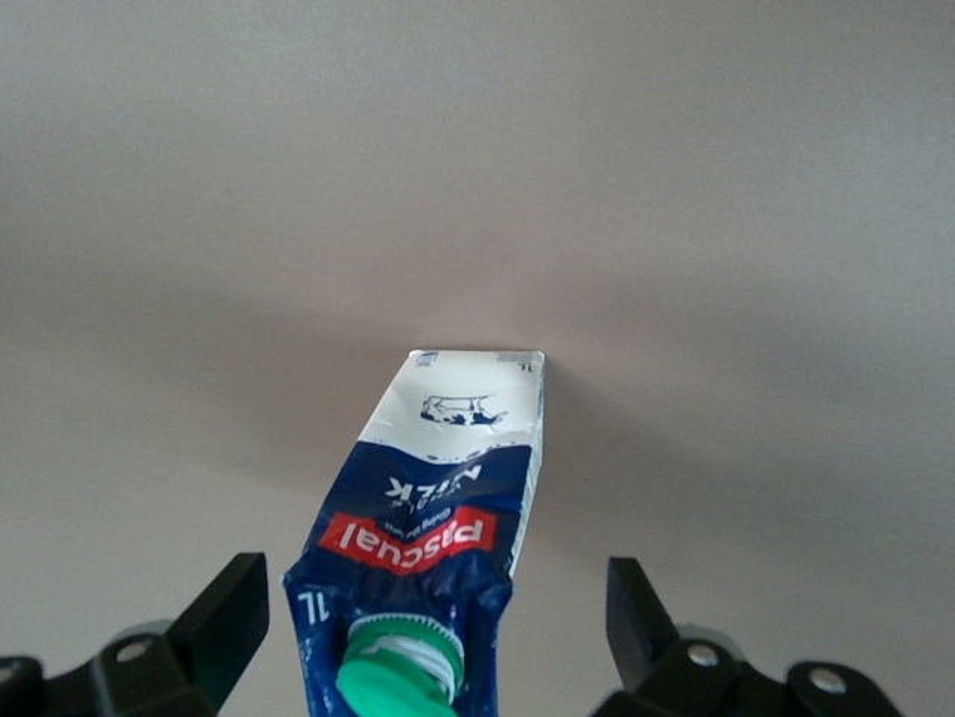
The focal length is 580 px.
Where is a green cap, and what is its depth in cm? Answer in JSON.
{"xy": [382, 680], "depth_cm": 13.8}
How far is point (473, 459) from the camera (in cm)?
20.9
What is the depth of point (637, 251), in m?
0.293
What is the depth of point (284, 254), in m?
0.314
